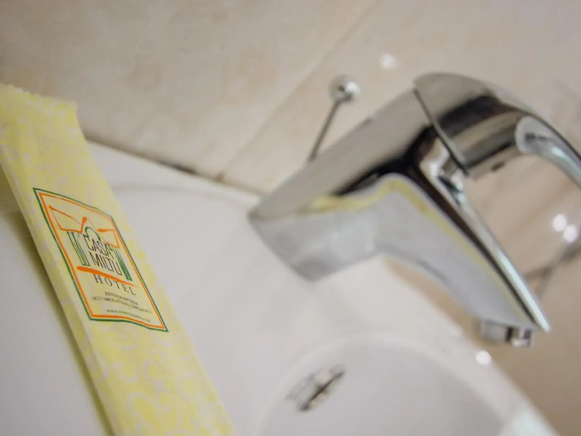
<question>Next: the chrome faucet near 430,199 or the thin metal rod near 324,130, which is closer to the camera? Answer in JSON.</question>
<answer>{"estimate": "chrome faucet"}</answer>
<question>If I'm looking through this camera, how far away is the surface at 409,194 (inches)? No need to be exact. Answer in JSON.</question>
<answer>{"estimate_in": 11}</answer>
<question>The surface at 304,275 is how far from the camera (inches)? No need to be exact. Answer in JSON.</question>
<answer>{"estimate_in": 14}</answer>
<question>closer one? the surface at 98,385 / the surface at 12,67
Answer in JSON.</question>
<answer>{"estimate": "surface at 98,385"}</answer>
